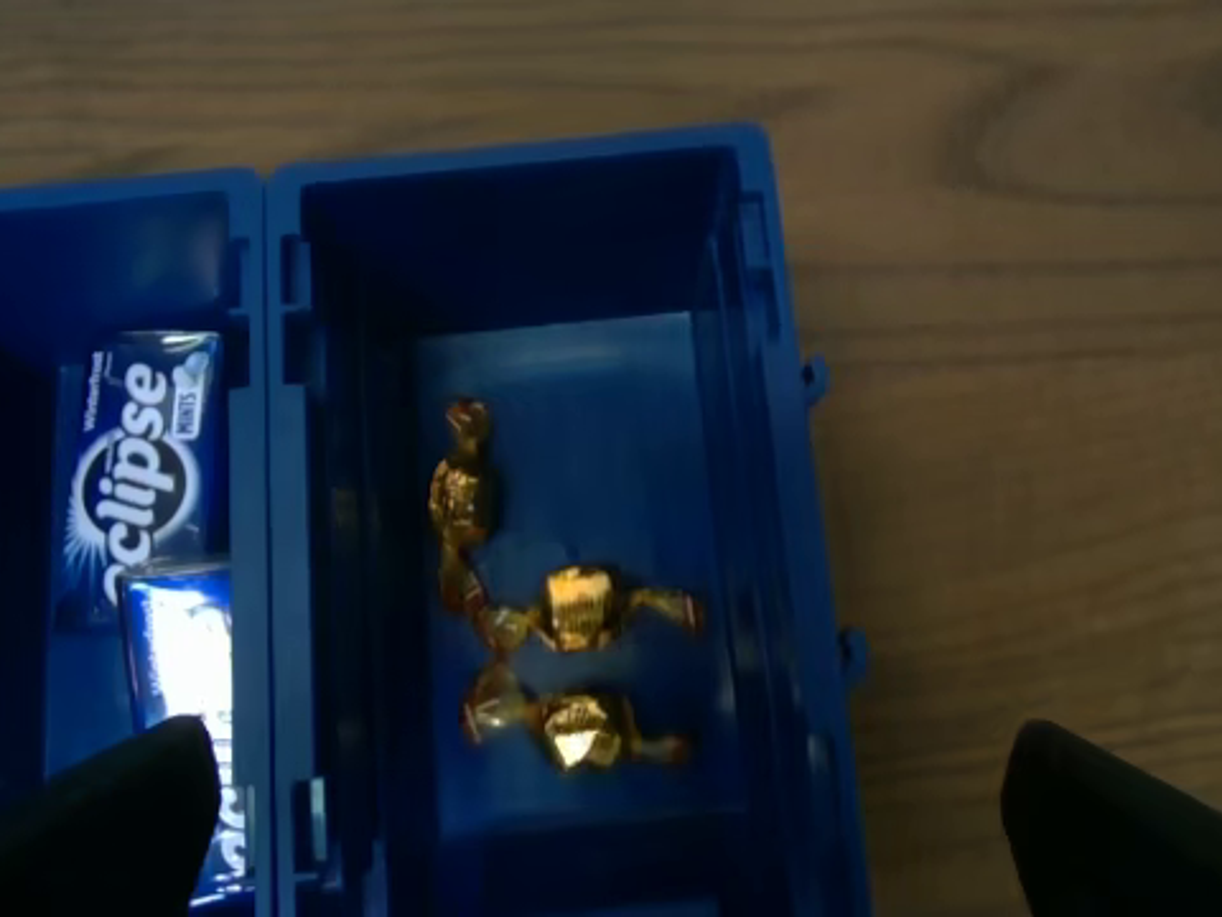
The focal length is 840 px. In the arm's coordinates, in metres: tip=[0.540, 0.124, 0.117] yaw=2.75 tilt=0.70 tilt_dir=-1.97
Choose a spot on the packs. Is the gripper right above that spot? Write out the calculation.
Packs: at (151, 497)
Spot straight below the gripper: (615, 676)
Offset right in the image: about -0.114 m
Offset up in the image: about 0.040 m
Image right, in the arm's axes = (cos(yaw), sin(yaw)) = (cos(2.75), sin(2.75)) = (-0.924, 0.382)
Image up, in the arm's axes = (-sin(yaw), cos(yaw)) = (-0.382, -0.924)
Move = offset right * image right + offset up * image up = -0.114 * (-0.924, 0.382) + 0.040 * (-0.382, -0.924) = (0.090, -0.081) m
Goal = tip + move = (0.540, 0.124) + (0.090, -0.081) = (0.630, 0.043) m
Distance to move = sqrt(0.090^2 + (-0.081)^2) = 0.121 m
Lined up (within 0.02 m)? 0.121 >= 0.02, so no
